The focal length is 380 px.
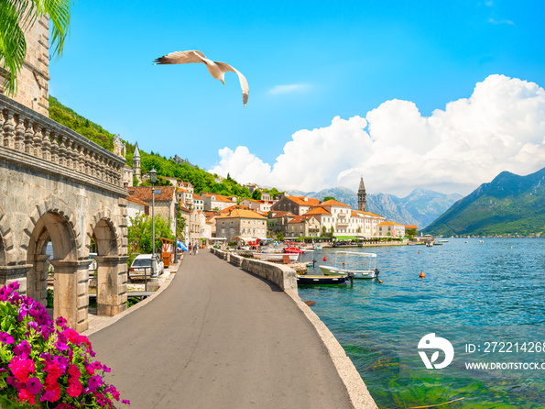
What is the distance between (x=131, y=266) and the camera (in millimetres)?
26979

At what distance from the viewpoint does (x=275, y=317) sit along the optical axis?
13.1 meters

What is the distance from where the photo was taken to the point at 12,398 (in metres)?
3.24

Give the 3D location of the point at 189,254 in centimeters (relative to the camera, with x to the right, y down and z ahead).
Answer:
(-1417, 847, 6389)

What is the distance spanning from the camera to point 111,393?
3.67 m

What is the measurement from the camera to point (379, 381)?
1190 cm

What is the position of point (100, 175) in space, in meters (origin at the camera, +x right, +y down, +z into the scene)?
(-5.98, -1.00, 12.93)

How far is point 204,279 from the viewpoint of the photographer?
82.9ft

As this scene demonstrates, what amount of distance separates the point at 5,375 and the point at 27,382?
249 millimetres

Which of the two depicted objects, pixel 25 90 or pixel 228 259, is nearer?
pixel 25 90

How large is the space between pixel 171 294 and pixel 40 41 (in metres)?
12.1

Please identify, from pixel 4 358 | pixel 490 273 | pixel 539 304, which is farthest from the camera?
pixel 490 273

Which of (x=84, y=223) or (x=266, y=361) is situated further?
(x=84, y=223)

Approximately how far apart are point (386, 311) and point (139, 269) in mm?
17374

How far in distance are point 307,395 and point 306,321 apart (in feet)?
18.6

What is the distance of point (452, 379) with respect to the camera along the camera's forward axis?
12.7 meters

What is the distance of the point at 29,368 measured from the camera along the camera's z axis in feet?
10.2

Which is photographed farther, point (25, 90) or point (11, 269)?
point (25, 90)

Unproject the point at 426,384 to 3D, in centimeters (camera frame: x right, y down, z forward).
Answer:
(475, 558, 1203)

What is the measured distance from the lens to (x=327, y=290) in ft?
118

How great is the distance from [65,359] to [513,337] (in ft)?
70.6

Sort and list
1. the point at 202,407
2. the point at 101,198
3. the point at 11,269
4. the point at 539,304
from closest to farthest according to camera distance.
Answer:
the point at 202,407, the point at 11,269, the point at 101,198, the point at 539,304

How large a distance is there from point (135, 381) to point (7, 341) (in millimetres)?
4664
